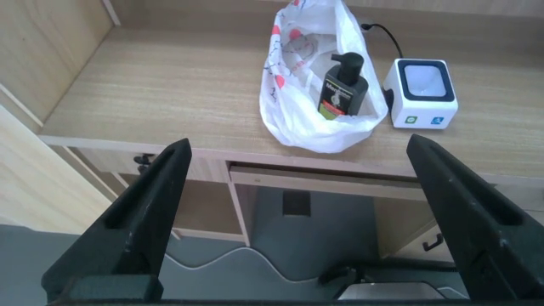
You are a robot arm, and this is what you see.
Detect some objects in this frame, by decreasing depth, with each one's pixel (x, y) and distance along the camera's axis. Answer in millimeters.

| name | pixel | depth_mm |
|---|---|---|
| white plastic bag | [305, 33] | 603 |
| black pump bottle | [343, 92] | 418 |

